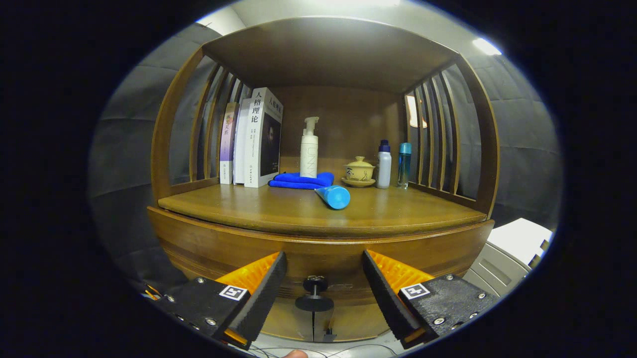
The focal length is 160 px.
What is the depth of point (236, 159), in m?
0.336
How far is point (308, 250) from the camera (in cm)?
14.1
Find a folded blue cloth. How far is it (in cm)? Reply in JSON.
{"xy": [301, 180], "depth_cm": 35.2}
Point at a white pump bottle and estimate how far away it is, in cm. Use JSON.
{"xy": [309, 149], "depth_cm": 38.4}
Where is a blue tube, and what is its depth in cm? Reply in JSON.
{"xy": [334, 196], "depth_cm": 21.8}
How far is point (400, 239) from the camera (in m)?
0.144
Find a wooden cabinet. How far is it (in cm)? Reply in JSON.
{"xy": [318, 258], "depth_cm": 14.2}
